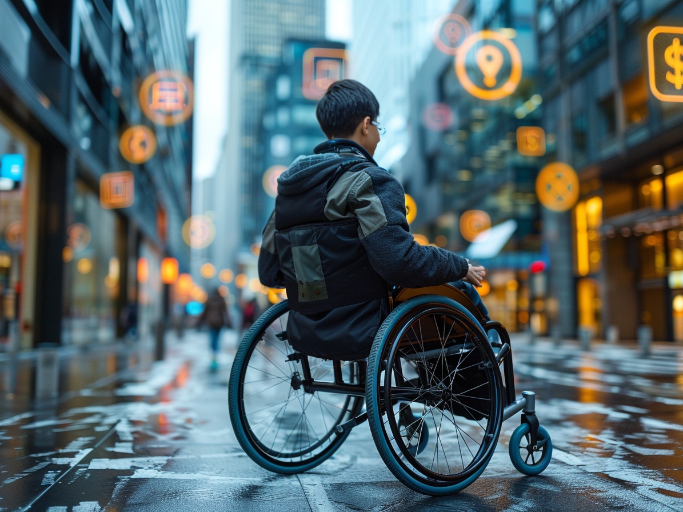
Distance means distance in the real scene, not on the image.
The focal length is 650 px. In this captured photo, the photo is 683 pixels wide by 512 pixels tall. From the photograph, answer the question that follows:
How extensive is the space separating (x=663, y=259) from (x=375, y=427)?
24.0 meters

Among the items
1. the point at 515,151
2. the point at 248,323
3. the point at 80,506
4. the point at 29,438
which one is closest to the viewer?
the point at 80,506

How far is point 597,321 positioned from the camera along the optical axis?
88.1 feet

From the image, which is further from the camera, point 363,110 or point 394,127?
point 394,127

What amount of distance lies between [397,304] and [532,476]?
113 cm

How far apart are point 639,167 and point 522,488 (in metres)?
23.5

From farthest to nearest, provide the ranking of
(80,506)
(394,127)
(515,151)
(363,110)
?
(394,127), (515,151), (363,110), (80,506)

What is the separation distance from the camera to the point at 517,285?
35893 mm

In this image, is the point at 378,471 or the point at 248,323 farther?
the point at 248,323

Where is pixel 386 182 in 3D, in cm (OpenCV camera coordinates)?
(20, -33, 294)

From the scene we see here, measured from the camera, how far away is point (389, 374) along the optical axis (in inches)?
106

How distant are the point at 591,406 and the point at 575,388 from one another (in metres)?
1.86

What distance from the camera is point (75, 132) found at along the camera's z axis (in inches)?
716

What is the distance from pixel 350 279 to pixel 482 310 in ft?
2.52

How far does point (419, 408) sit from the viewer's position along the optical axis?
5.04 meters

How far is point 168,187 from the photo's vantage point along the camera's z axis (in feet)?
166

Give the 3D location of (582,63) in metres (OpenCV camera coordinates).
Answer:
(9.53, -7.62, 25.72)

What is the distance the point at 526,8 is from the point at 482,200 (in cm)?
1128

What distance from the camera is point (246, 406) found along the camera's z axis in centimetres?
624

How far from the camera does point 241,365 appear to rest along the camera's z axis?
3275 mm

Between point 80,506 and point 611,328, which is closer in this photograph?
point 80,506

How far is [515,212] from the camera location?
3366cm

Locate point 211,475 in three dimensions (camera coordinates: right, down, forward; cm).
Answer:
(-67, 112, 337)
